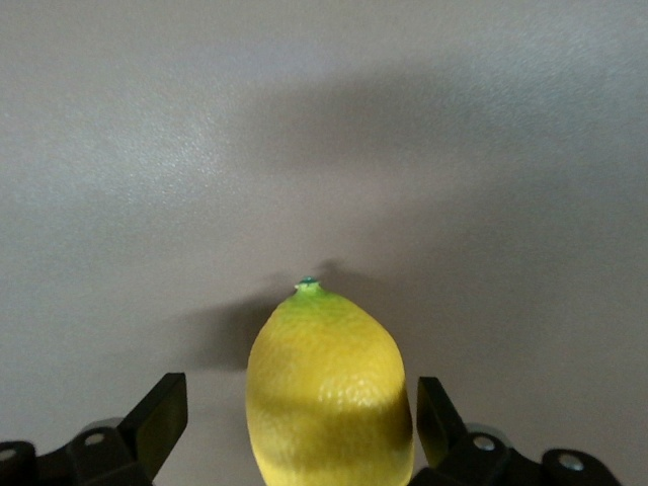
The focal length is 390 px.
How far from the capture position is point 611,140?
6.14 inches

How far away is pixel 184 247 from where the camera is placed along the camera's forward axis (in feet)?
0.534

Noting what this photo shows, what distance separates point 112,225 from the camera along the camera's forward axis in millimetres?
160

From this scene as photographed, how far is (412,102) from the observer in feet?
0.494

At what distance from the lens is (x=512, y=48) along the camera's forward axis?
0.481 ft

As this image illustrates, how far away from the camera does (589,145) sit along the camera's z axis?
0.513 feet

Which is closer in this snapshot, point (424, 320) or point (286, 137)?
point (286, 137)

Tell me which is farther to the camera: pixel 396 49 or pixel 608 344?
pixel 608 344

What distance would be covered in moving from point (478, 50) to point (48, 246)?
0.188m

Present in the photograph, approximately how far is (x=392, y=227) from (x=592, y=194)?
0.084 meters

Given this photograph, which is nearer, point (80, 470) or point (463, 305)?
point (80, 470)

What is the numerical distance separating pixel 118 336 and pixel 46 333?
32 mm

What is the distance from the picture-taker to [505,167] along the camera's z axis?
0.517 feet

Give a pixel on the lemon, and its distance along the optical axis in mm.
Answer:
(330, 390), 120 mm

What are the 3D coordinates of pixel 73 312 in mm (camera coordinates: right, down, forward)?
(-110, 28, 169)

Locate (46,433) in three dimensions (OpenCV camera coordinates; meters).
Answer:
(-0.133, 0.088, 0.184)

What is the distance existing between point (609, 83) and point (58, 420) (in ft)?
0.912

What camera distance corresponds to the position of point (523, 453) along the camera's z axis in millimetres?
193
